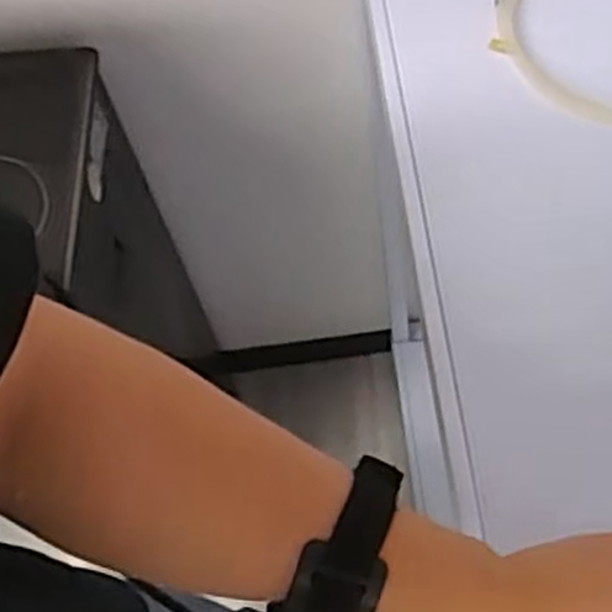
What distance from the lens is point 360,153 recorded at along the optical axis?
1.055m

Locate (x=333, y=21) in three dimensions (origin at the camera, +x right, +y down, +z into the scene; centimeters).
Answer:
(3.1, -27.6, 89.0)

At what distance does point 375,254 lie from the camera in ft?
4.027

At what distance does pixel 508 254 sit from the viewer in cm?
56.4

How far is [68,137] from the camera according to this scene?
0.843 m

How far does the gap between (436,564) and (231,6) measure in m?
0.673

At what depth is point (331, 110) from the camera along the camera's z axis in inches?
39.00

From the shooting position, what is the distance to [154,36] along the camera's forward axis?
921 millimetres

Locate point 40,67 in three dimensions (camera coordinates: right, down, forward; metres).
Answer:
(-0.240, -0.223, 0.901)

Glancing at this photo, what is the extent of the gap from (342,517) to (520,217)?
0.910 feet

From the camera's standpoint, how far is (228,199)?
1174 millimetres

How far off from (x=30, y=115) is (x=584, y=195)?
52.4 centimetres

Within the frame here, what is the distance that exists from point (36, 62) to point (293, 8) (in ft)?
0.800

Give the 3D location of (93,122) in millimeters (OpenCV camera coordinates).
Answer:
(-189, -169, 883)

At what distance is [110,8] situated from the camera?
35.31 inches

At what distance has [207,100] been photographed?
3.298 feet
